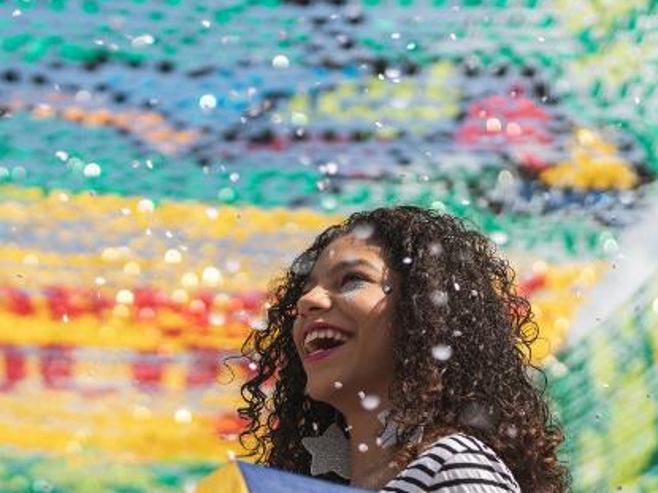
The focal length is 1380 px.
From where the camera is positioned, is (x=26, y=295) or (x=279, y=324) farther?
(x=26, y=295)

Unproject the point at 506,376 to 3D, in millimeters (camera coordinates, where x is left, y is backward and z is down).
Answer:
(-226, -1767, 166)

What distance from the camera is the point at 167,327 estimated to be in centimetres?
507

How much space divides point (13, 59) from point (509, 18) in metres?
1.60

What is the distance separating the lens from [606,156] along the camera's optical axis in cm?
458

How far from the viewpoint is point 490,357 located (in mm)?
1768

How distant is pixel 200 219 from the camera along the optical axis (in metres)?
4.87

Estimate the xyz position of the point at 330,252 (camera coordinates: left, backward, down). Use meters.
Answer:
(0.00, -1.81, 0.01)

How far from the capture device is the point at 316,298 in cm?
172

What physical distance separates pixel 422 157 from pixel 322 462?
2896 millimetres

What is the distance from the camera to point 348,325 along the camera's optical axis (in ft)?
5.62

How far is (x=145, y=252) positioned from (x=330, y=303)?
3.26 metres

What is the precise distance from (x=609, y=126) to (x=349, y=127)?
0.84 metres

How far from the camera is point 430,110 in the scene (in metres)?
4.54

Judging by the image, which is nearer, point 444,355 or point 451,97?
point 444,355

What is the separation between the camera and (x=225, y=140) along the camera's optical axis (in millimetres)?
4610

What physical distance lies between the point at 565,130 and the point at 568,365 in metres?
0.87

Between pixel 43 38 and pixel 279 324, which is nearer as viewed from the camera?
pixel 279 324

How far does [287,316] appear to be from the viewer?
2.14 m

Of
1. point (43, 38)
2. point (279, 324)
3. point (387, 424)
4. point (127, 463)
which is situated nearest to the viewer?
point (387, 424)

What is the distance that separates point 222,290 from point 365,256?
10.7ft

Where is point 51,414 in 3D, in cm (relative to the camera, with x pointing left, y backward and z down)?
(105, -513, 63)

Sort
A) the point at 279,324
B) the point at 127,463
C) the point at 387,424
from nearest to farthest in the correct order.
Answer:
1. the point at 387,424
2. the point at 279,324
3. the point at 127,463
